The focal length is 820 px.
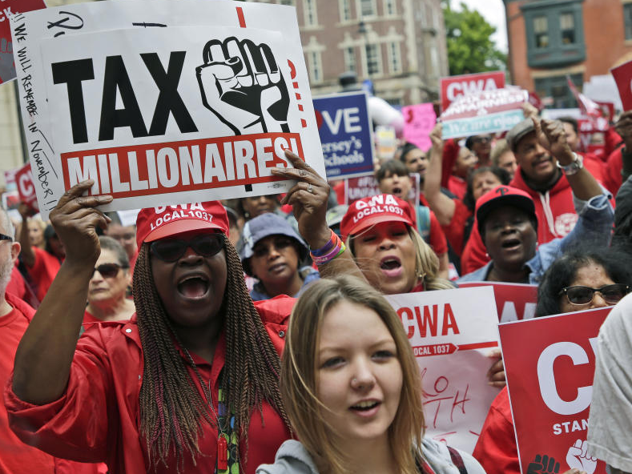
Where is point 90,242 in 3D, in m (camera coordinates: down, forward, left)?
(0.02, 2.50, 0.69)

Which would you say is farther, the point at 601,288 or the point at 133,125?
the point at 601,288

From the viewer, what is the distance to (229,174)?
282 centimetres

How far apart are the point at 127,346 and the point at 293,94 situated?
106cm

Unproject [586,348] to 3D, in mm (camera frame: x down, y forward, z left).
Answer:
(419, 3110, -1015)

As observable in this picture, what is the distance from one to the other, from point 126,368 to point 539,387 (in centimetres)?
149

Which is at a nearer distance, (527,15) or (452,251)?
(452,251)

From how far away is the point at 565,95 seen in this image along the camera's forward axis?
51976mm

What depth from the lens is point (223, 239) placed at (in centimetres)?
300

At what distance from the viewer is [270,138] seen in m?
2.88

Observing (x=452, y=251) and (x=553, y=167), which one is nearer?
(x=553, y=167)

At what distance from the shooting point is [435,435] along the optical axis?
11.7 ft

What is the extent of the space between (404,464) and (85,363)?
107cm

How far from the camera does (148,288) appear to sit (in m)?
2.92

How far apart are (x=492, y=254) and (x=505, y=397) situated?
1894mm

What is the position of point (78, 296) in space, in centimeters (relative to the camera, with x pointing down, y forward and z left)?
(18, 246, 71)

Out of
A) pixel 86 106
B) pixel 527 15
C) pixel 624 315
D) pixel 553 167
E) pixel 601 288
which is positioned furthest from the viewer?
pixel 527 15

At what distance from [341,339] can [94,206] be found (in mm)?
933

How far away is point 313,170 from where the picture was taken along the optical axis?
2915 millimetres

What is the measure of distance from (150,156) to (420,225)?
4172mm

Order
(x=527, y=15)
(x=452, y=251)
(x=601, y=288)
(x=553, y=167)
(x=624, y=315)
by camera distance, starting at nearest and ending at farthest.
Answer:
(x=624, y=315) → (x=601, y=288) → (x=553, y=167) → (x=452, y=251) → (x=527, y=15)

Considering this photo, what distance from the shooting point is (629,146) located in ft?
19.7

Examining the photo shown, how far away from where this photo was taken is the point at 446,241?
23.5 feet
